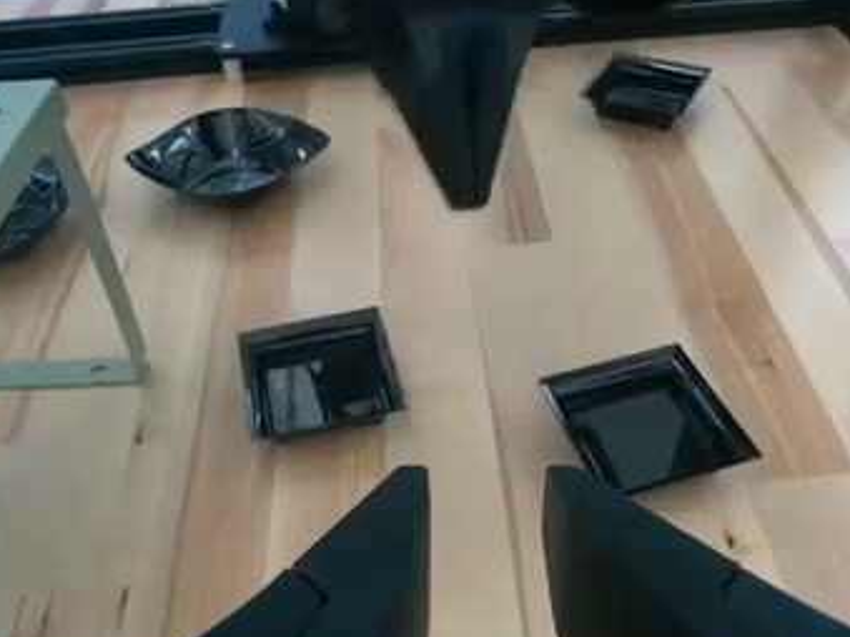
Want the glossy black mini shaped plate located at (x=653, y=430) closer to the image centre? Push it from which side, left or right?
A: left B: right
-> B
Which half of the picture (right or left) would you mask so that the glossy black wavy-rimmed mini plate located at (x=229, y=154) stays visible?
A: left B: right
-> B
